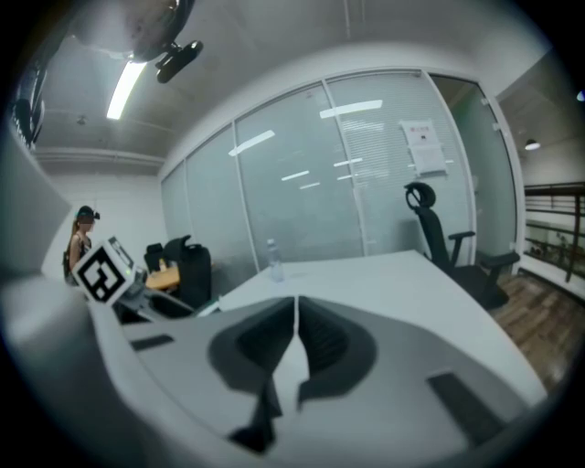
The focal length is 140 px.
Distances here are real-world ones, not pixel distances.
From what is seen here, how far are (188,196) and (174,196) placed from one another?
56.6cm

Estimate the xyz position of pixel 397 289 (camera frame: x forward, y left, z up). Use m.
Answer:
(0.404, -0.362, -0.208)

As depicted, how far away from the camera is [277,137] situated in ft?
3.795

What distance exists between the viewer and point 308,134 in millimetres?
1059

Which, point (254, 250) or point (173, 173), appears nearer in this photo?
point (254, 250)

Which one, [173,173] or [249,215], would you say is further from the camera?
[173,173]

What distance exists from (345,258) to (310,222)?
426 millimetres

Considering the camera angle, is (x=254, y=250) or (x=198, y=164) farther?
(x=198, y=164)

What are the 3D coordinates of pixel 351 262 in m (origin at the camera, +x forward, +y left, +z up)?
(0.757, -0.323, -0.185)

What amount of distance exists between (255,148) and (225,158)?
1.448 feet

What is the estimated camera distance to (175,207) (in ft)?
6.254

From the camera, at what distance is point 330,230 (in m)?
1.124

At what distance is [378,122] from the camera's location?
846 mm

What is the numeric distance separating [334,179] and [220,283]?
1.922m

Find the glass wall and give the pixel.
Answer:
(302,183)

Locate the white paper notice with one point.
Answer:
(422, 146)

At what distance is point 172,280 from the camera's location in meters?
1.028

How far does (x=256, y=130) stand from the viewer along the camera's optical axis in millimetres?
1219

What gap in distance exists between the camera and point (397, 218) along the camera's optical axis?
928 mm
